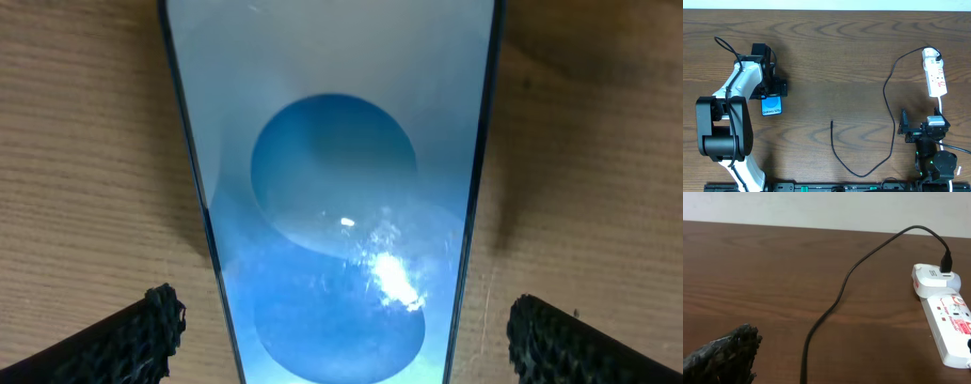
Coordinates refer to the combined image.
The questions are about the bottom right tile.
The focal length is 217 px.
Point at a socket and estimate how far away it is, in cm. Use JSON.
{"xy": [950, 321], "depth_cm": 29.4}
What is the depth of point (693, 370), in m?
0.064
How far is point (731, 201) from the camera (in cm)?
58.4
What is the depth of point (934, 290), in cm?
33.6
